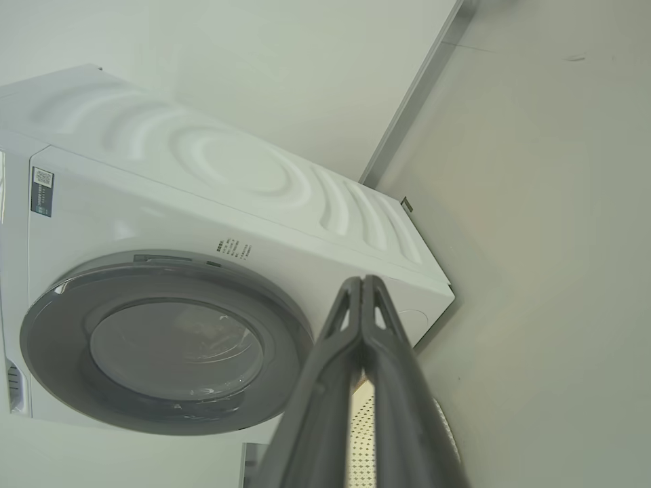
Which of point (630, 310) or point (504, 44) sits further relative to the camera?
point (504, 44)

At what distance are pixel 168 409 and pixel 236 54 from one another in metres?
0.897

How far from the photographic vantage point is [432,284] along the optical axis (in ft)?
2.050

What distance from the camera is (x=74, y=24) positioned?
2.888 feet

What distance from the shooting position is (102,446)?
1297 mm

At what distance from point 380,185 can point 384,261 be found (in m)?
0.658

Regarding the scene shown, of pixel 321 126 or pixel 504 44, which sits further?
pixel 321 126

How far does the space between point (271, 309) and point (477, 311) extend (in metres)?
0.375

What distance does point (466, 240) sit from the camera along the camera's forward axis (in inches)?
27.21

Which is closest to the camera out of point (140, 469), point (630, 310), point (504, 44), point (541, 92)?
point (630, 310)

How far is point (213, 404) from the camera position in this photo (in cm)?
72.9

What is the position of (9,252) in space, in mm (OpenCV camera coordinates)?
(-429, 12, 490)

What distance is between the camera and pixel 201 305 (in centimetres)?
57.7

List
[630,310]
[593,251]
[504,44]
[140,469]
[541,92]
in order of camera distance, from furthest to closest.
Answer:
[140,469] → [504,44] → [541,92] → [593,251] → [630,310]

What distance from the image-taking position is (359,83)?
1004 millimetres

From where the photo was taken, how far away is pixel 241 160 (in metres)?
0.669

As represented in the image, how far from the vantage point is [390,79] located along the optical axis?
1007mm

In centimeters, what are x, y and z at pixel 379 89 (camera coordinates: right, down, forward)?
(16.8, -47.8, 101.9)

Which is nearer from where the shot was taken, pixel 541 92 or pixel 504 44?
pixel 541 92

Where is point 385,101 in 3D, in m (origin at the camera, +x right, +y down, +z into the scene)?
(0.190, -0.452, 1.039)

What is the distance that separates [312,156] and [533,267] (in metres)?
0.778

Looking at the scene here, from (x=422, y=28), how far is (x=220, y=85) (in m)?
0.606

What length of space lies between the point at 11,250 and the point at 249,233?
1.041 feet
